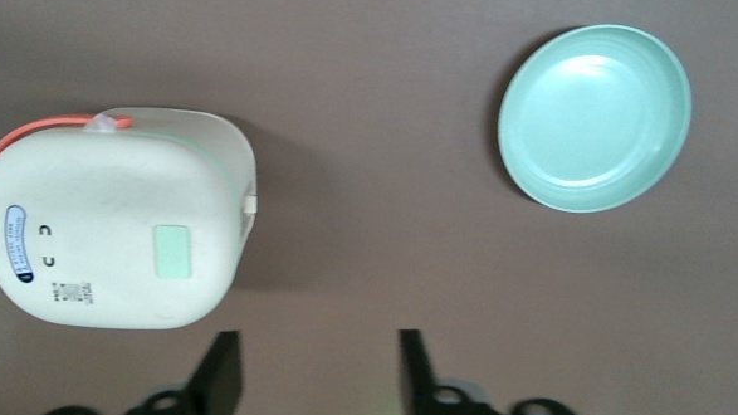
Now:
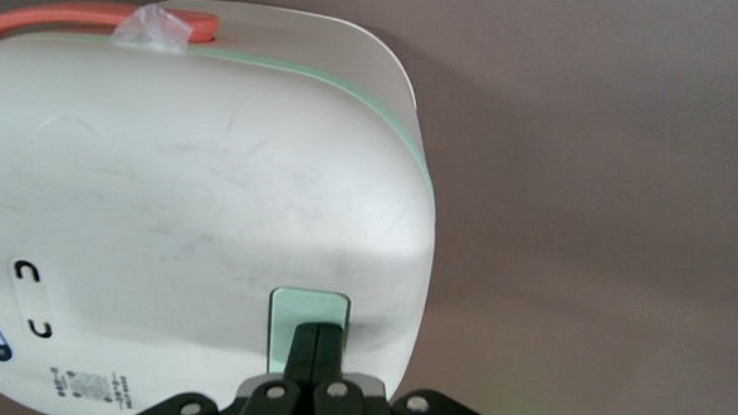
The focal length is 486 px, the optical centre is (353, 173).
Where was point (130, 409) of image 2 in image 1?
[91, 304]
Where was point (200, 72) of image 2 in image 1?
[120, 138]
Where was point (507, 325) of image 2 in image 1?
[345, 297]
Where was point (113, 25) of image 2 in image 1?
[84, 123]
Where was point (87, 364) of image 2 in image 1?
[70, 278]
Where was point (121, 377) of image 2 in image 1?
[87, 284]
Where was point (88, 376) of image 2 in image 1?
[71, 285]
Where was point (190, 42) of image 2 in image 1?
[117, 128]
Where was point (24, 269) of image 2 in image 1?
[44, 229]
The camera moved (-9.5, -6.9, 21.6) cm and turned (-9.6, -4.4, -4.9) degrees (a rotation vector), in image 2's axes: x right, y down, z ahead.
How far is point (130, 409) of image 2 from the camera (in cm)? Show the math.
In image 1: (91, 304)
Lens distortion: small
Corrected for the turn = (91, 304) rotated by (9.6, 4.4, 4.9) degrees = (137, 197)
Disparity in y = 197 - 409 = -212 px
Pixels from centre = 197 - 173 = 24 px
Depth = (focal length * move down - pixels from centre * move ahead) / disparity = (486 * (-6.9) - 24 * 21.6) / (-212) = (-3353.4 - 518.4) / (-212) = -3871.8 / (-212) = 18.3 cm
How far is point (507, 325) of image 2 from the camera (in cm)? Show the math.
In image 1: (345, 297)
Lens distortion: small
Corrected for the turn = (345, 297) rotated by (9.6, 4.4, 4.9) degrees = (375, 214)
Disparity in x = 375 - 507 = -132 px
Pixels from centre = 375 - 353 = 22 px
Depth = (focal length * move right - pixels from centre * move ahead) / disparity = (486 * (-9.5) - 22 * 21.6) / (-132) = (-4617 - 475.2) / (-132) = -5092.2 / (-132) = 38.6 cm
